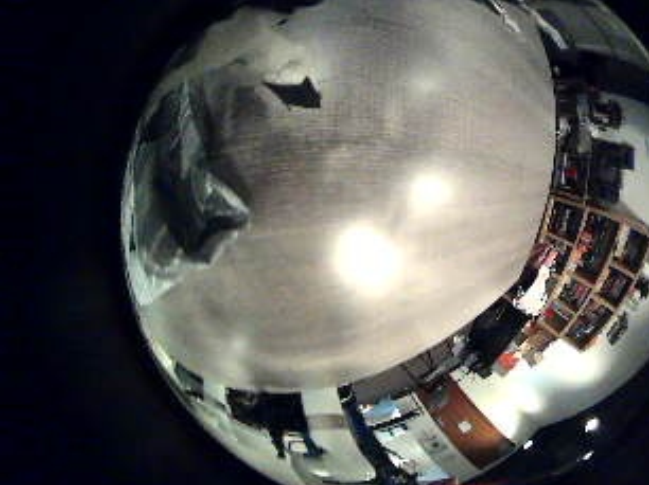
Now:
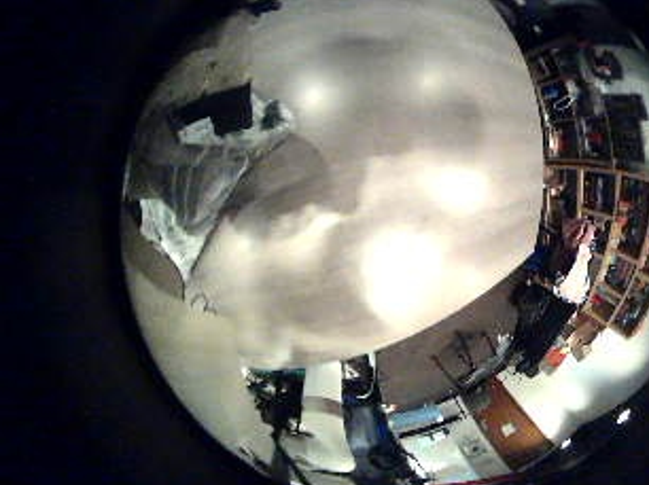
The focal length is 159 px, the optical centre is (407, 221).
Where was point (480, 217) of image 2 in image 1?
[499, 258]
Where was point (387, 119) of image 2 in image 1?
[469, 170]
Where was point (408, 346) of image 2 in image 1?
hidden
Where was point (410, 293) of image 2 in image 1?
[436, 322]
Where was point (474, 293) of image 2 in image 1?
[475, 315]
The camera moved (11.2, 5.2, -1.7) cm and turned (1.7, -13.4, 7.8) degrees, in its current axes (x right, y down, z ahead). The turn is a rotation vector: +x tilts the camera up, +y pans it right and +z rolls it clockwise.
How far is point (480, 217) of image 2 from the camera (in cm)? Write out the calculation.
Match in image 1: (499, 258)
Lens distortion: too large to triangulate
Estimated depth ≈ 21.7 cm
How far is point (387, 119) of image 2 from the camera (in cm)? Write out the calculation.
Match in image 1: (469, 170)
Lens distortion: too large to triangulate
Estimated depth ≈ 15.3 cm
